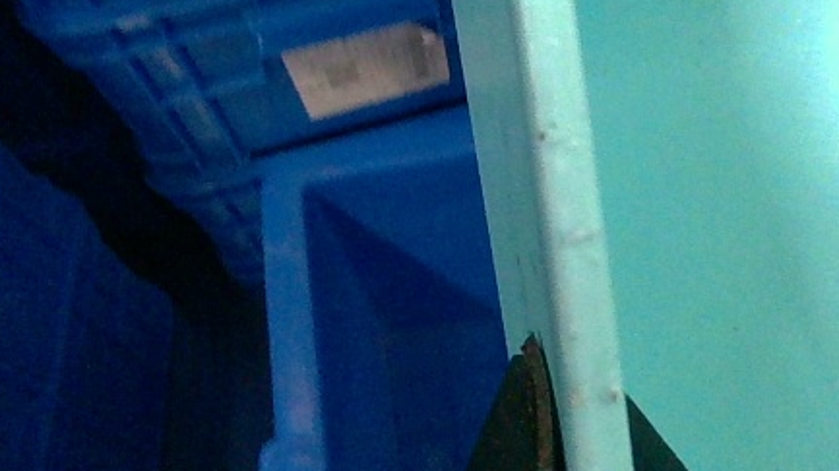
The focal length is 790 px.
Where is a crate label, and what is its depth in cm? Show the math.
Location: (343, 74)
Opposite edges: (298, 87), (443, 47)
Size in pixels = sqrt((443 - 298)^2 + (87 - 47)^2) = 150 px
Physical size: about 9.1 cm
Distance from the camera = focal length * physical size / size in pixels = 790 * 9.1 / 150 = 47.9 cm
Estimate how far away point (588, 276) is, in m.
0.067
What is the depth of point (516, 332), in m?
0.106
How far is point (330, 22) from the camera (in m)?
0.421
